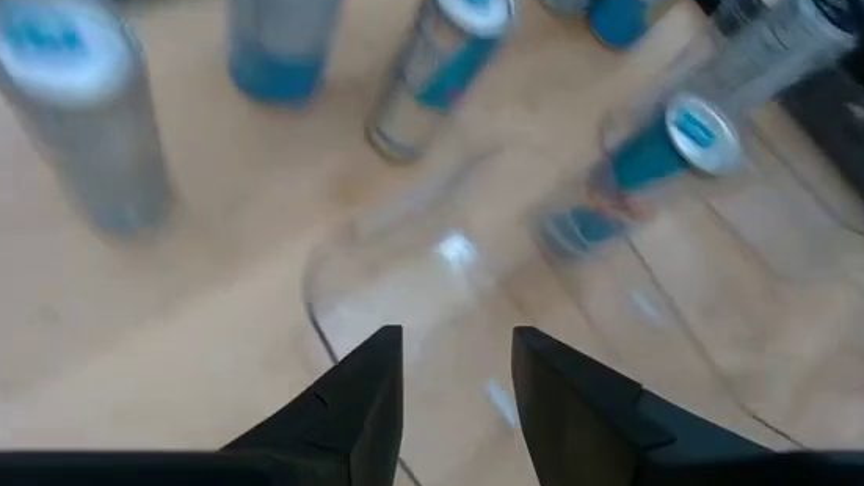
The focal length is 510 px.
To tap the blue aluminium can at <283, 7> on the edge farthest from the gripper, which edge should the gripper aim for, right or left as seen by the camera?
left
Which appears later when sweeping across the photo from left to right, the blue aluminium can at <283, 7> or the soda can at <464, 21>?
the soda can
